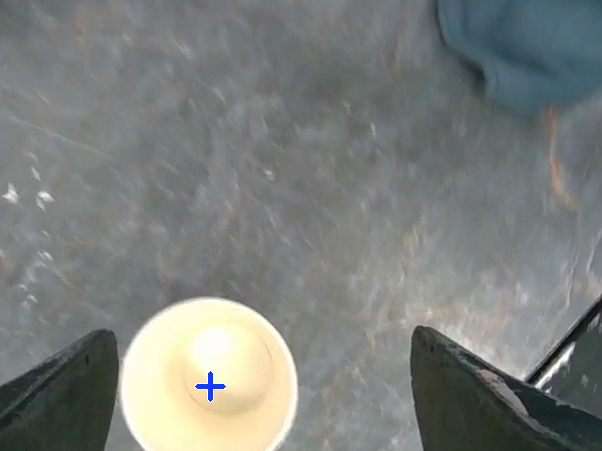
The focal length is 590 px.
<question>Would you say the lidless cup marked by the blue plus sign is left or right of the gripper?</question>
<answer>Left.</answer>
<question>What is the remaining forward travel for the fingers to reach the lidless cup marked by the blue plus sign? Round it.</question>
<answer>Approx. 10 cm.</answer>
